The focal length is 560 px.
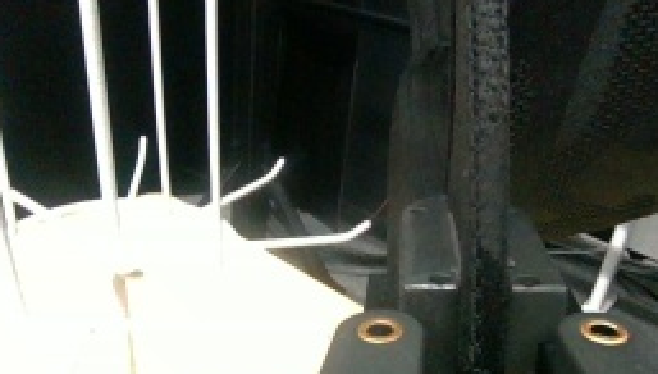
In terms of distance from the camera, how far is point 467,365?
0.073m

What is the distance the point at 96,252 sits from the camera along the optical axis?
2.028ft

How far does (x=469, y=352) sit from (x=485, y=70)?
37mm

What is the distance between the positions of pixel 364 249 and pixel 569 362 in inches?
68.22

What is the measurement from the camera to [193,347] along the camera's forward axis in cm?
49.2

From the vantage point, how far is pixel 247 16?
1.402 metres

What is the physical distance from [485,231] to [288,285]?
0.530 metres

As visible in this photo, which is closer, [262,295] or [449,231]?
[449,231]

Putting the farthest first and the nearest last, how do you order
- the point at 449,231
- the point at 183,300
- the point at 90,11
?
1. the point at 183,300
2. the point at 90,11
3. the point at 449,231

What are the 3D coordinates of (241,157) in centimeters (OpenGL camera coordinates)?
(-22.8, 7.7, -155.1)

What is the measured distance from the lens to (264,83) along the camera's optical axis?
4.978 ft

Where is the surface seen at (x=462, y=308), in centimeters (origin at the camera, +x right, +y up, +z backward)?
(1.9, -1.7, -7.7)

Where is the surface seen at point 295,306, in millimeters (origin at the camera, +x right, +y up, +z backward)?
(-32, -118, -555)

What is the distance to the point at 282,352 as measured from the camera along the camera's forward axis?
0.492 metres

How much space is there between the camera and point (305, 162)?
1.726 metres

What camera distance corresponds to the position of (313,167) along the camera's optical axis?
172.3 centimetres

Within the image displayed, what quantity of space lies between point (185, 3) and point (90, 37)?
3.957 ft

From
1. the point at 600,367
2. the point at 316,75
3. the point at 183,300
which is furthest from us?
the point at 316,75

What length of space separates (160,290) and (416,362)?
533 millimetres

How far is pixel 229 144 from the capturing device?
5.082 ft

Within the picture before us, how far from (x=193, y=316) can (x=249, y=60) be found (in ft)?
3.315

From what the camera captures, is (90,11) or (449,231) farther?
(90,11)

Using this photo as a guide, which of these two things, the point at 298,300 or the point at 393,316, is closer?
the point at 393,316
